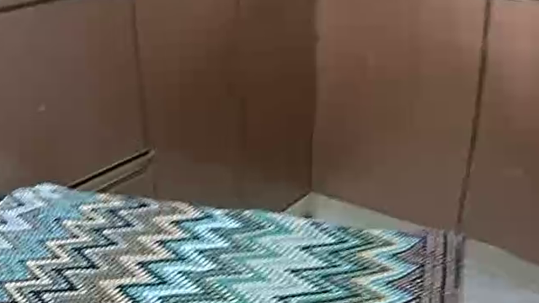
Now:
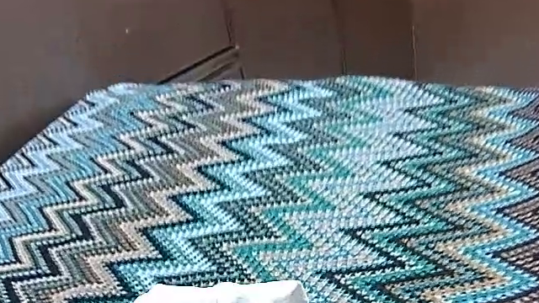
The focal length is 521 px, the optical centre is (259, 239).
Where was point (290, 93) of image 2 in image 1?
[202, 220]
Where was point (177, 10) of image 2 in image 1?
[102, 114]
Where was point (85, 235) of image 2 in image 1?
out of view
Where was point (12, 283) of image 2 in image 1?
out of view
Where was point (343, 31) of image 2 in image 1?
[249, 140]
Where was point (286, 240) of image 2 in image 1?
out of view
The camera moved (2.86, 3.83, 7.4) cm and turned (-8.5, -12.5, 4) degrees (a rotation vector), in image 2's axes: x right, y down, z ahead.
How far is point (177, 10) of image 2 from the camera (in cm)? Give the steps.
Match in image 1: (102, 114)
Lens distortion: too large to triangulate
Depth by eye ≈ 74.9 cm
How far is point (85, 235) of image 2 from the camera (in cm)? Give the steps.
Match in image 1: out of view, so can't triangulate
Depth by eye ≈ 41.4 cm
